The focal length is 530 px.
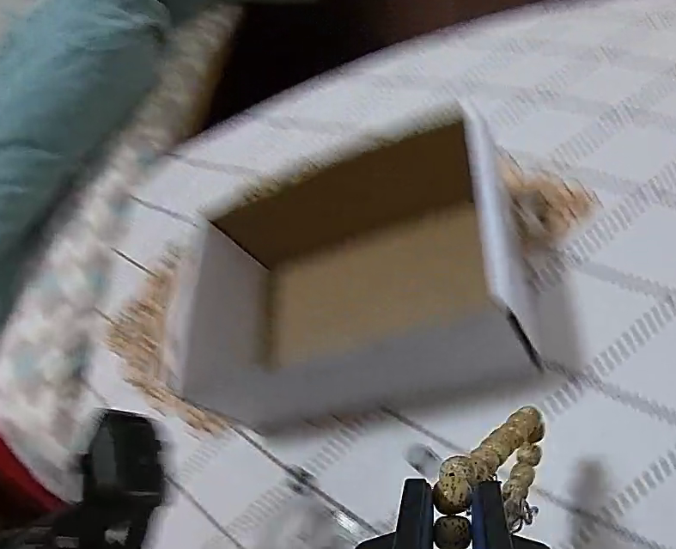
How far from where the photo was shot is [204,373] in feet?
0.938

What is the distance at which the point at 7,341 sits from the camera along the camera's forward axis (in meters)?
0.492

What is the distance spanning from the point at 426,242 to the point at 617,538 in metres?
0.196

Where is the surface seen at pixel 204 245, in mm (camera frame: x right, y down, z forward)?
(-83, -19, 317)

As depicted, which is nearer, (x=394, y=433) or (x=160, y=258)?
(x=394, y=433)

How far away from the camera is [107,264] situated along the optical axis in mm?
542

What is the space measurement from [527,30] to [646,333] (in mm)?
277

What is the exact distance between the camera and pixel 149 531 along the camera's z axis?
0.184 meters

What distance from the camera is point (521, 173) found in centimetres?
30.5

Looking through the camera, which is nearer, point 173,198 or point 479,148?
point 479,148

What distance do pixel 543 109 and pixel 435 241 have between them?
122 millimetres

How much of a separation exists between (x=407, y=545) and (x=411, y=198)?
0.245 m

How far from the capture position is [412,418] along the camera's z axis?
26.2 centimetres

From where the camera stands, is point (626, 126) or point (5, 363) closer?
point (626, 126)

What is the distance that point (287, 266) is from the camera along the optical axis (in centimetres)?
36.3

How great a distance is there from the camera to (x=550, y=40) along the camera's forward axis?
14.06 inches

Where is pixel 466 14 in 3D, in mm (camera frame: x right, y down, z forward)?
(294, -684, 1220)

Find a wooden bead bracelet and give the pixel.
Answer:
[506, 442]

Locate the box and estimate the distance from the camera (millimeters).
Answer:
(369, 283), 318 millimeters
